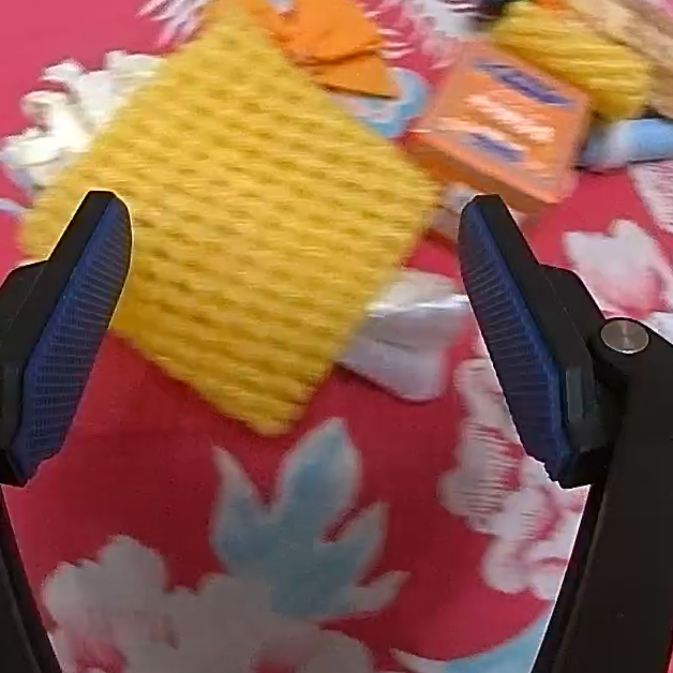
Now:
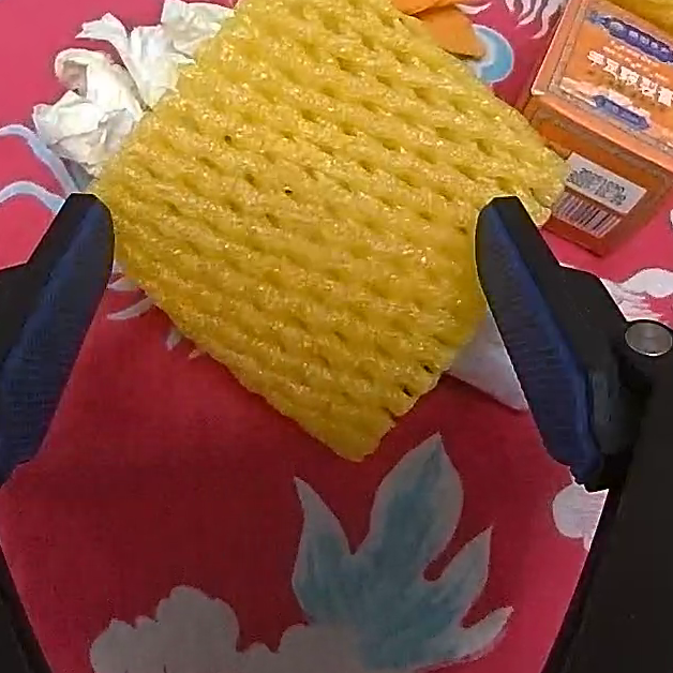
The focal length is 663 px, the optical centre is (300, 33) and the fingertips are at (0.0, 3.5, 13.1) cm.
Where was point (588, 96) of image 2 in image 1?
[466, 134]
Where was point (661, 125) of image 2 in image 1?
[536, 159]
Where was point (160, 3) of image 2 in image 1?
[107, 54]
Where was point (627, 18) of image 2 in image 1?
[515, 65]
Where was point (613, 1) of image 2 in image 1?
[504, 49]
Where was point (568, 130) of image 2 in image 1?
[448, 162]
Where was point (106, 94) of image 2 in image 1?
[63, 130]
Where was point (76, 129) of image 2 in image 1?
[36, 158]
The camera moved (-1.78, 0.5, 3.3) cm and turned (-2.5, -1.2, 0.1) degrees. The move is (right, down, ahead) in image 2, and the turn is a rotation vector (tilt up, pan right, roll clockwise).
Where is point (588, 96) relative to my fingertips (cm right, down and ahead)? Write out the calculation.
Match in image 1: (466, 134)
Lens distortion: too large to triangulate
Depth by eye ≈ 14.6 cm
Right of the camera ≈ 6.8 cm
Down from the camera ≈ 1.5 cm
From the fingertips = (right, down, depth) − fingertips = (6.8, 1.5, 14.6) − (0.0, 3.5, 13.1) = (6.8, -2.0, 1.5) cm
Is that point where the fingertips would close? no
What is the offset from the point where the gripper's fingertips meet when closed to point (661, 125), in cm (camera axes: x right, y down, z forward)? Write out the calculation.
Match in image 1: (536, 159)
Lens distortion: too large to triangulate
Depth by eye ≈ 14.1 cm
Right of the camera ≈ 8.7 cm
Down from the camera ≈ 2.2 cm
From the fingertips = (right, down, depth) − fingertips = (8.7, 2.2, 14.1) − (0.0, 3.5, 13.1) = (8.7, -1.3, 1.0) cm
Is that point where the fingertips would close? no
